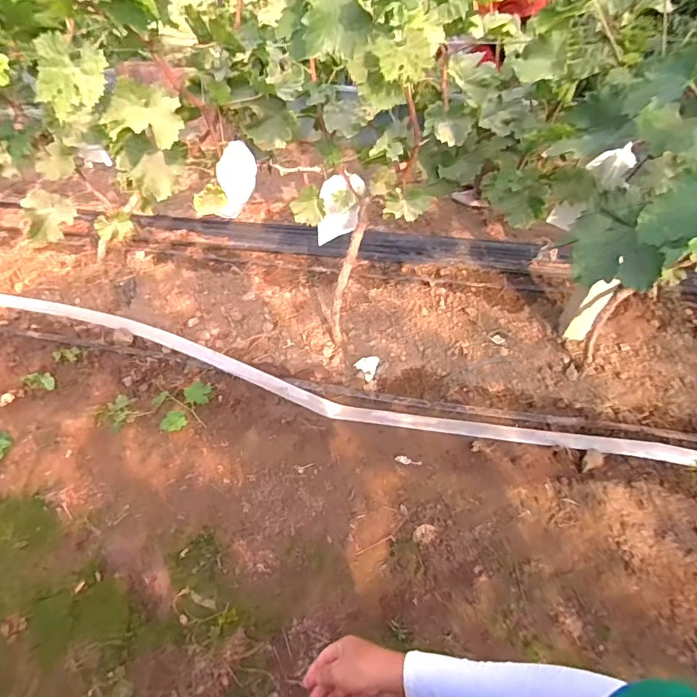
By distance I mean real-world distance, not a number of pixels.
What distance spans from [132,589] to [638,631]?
1.568 m

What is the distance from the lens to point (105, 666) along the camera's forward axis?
4.410 feet

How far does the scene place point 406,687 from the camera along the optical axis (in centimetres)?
49.2

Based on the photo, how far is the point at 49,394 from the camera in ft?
6.429

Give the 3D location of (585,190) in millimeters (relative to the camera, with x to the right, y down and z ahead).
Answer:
(800, -534, 1600)

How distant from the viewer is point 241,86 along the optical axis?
5.027ft

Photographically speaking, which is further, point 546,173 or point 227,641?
point 546,173

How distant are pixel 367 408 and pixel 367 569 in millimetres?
597

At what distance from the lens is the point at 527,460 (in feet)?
5.722

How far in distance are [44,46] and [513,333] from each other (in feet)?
6.331

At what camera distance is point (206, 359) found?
6.660 ft

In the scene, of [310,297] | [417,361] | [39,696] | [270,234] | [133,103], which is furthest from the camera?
[270,234]

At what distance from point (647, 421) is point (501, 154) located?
1204 mm

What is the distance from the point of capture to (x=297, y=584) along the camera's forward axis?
1506 millimetres

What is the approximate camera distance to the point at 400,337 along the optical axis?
84.95 inches

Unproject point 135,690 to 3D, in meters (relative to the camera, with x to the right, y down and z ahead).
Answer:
(-0.592, 0.948, 1.314)

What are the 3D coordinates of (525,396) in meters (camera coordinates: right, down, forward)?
(0.721, 0.195, 1.931)

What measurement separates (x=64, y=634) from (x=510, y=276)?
93.12 inches

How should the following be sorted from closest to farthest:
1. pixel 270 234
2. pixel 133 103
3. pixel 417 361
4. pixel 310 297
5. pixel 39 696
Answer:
pixel 133 103 → pixel 39 696 → pixel 417 361 → pixel 310 297 → pixel 270 234

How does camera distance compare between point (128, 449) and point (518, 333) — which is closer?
point (128, 449)

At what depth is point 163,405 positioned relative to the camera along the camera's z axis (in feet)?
6.193

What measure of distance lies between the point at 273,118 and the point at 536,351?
143.8 cm

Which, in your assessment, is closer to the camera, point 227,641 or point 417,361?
point 227,641
